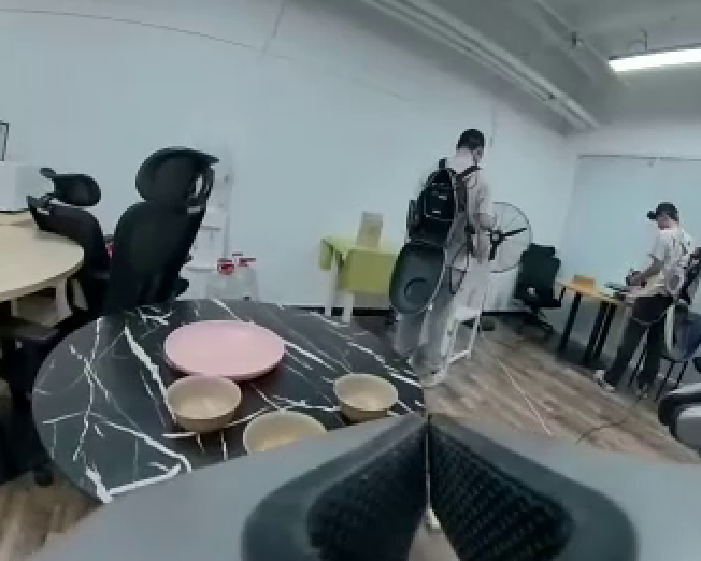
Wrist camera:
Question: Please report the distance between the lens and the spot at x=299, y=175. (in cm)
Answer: 262

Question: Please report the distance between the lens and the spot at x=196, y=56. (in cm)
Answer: 212

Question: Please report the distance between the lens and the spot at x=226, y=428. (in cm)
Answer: 50

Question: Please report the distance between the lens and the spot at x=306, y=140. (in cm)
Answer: 256

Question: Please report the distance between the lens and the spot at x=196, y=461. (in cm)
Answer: 42

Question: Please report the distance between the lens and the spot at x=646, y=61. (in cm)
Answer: 167

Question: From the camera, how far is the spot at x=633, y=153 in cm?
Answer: 269

